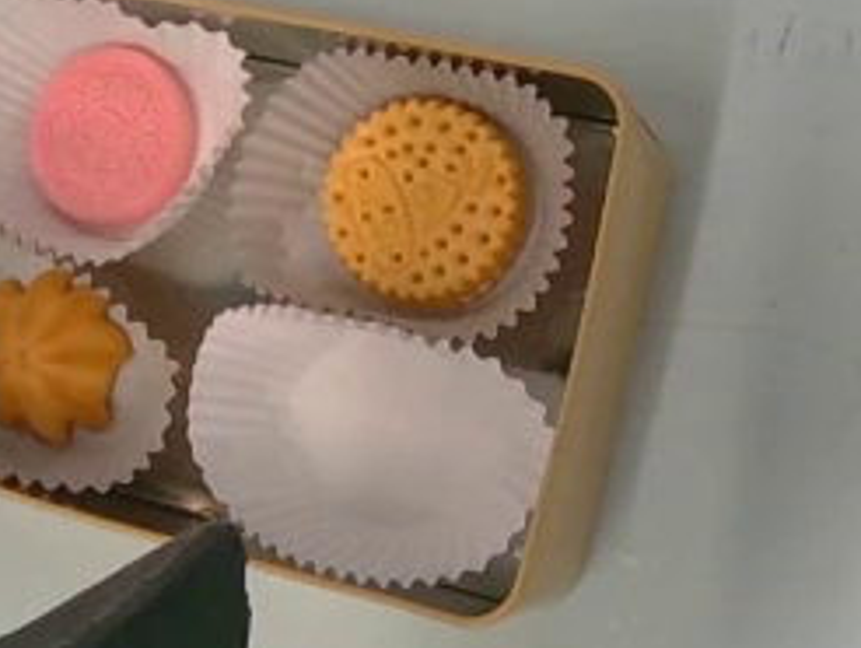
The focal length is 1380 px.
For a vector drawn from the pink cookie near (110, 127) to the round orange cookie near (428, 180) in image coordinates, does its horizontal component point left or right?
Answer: right
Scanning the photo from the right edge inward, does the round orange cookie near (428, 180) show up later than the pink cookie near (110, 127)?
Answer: no
